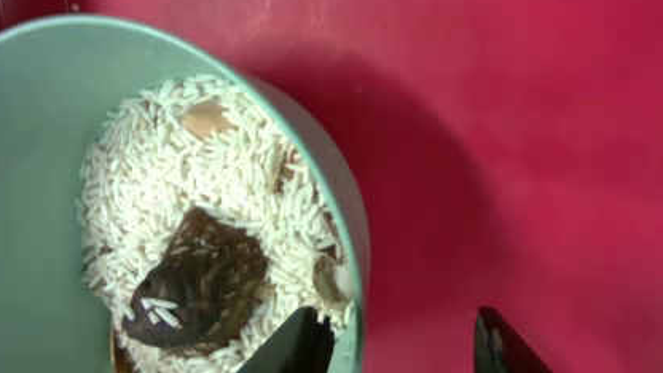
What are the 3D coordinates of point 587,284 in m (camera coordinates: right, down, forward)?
(0.068, 0.026, 0.131)

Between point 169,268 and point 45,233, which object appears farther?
point 45,233

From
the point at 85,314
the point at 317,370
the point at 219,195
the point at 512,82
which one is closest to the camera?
the point at 317,370

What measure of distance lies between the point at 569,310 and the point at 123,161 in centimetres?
13.1

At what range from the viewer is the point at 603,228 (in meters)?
0.126

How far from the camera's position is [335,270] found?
13.5cm

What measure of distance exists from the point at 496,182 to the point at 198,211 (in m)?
0.082

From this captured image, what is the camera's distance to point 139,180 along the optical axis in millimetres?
155

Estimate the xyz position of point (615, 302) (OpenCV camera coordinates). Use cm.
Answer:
(7.5, 3.1, 12.9)

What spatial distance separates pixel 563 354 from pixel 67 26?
5.70 inches

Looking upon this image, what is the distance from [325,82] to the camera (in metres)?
0.143

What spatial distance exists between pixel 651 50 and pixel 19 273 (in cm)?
17.7

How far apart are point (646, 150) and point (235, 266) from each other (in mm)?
109

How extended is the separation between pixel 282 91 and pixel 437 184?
0.051 m

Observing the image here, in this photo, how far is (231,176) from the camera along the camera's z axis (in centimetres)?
14.5

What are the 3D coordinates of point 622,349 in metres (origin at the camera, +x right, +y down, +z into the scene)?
(0.077, 0.044, 0.131)

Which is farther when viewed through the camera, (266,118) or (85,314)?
(85,314)

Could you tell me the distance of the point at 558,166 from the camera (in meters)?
0.127

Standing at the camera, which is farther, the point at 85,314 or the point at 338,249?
the point at 85,314

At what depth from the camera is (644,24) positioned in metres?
0.112

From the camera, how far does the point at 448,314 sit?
0.146 meters

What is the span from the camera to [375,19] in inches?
5.31

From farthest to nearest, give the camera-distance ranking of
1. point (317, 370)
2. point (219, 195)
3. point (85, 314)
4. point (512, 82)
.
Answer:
1. point (85, 314)
2. point (219, 195)
3. point (512, 82)
4. point (317, 370)
